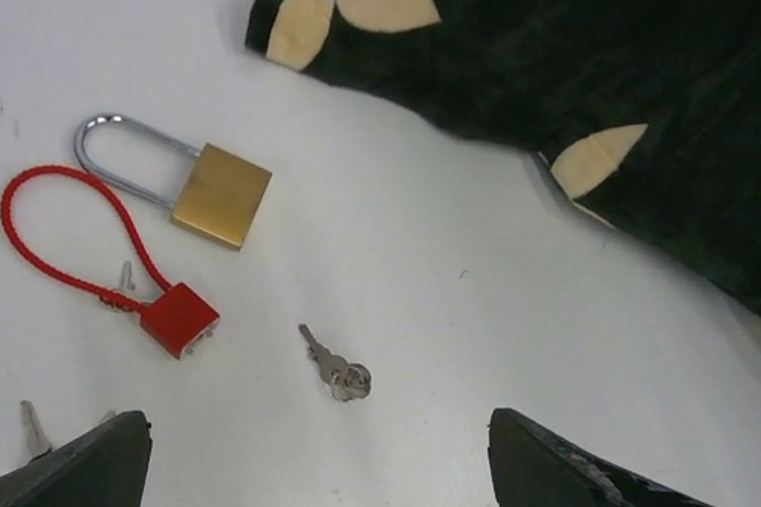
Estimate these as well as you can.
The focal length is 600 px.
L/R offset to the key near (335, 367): 0.01 meters to the right
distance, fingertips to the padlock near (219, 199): 0.24 meters
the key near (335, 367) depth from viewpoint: 0.36 meters
